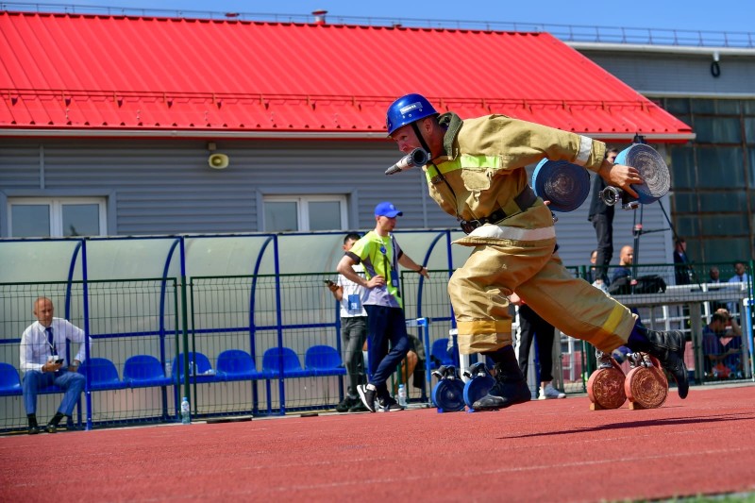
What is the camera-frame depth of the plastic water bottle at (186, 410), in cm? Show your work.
Opposite edges: (184, 396), (186, 423)
True size across the line of sight: about 32.2 cm
Size in pixels = sqrt((186 - 184)^2 + (423 - 396)^2) = 27 px
Focal length: about 1190 px
Distance from the camera = focal length * true size / size in pixels = 1190 * 32.2 / 27 = 1419.2 cm
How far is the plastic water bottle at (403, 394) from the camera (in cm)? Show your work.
Opposite edges: (400, 383), (403, 407)
True size across the line of sight: about 28.8 cm
Size in pixels = sqrt((403 - 400)^2 + (407 - 383)^2) = 24 px
Distance from the camera = focal length * true size / size in pixels = 1190 * 28.8 / 24 = 1428.0 cm
